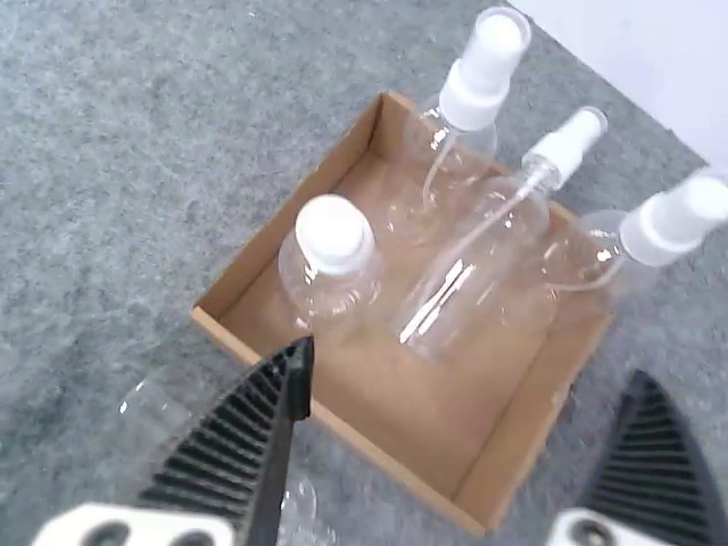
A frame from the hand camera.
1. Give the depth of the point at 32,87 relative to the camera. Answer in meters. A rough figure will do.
around 0.34 m
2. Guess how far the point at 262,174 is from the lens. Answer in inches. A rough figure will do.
around 13 in
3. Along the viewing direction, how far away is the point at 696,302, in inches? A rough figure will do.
around 13 in
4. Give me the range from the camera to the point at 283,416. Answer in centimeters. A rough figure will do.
around 11 cm
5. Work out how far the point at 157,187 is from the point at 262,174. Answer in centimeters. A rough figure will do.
around 6 cm
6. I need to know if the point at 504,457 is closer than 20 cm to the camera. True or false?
false
